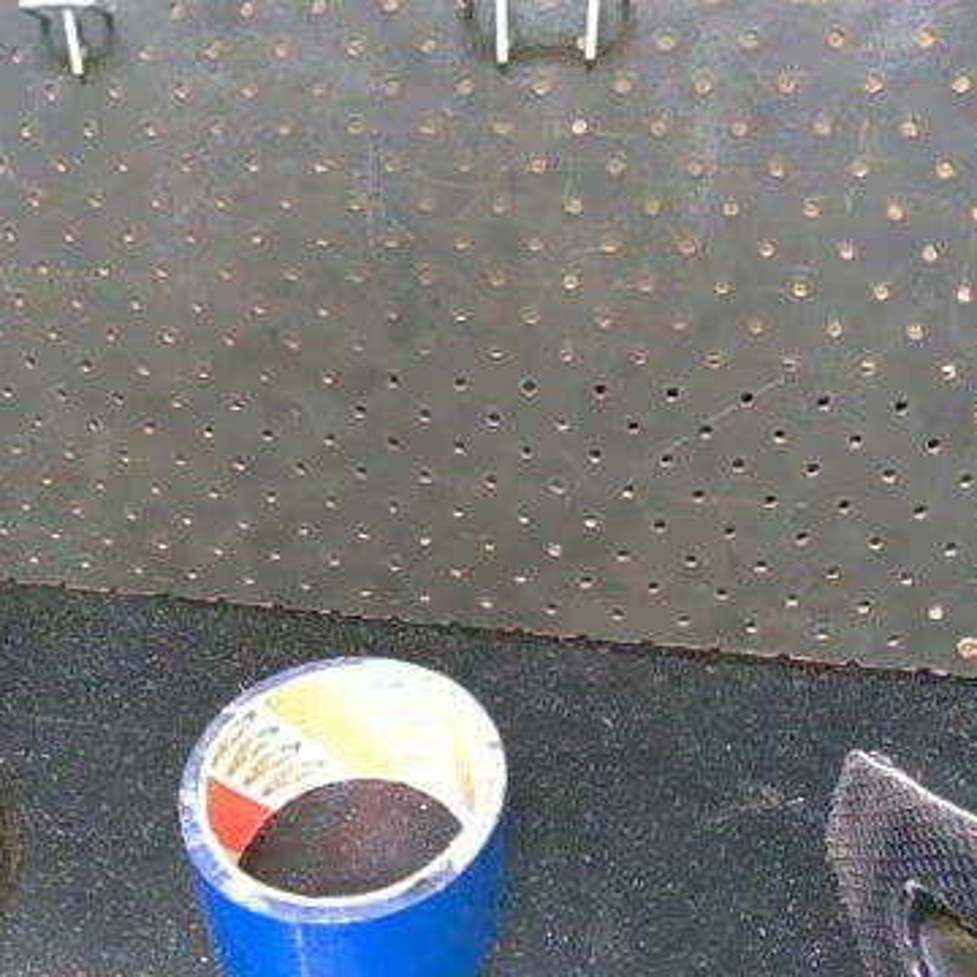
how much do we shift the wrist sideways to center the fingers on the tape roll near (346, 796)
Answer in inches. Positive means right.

-1.2

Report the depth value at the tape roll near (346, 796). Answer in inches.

11.7

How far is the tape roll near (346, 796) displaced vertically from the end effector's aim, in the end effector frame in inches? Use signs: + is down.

+6.1

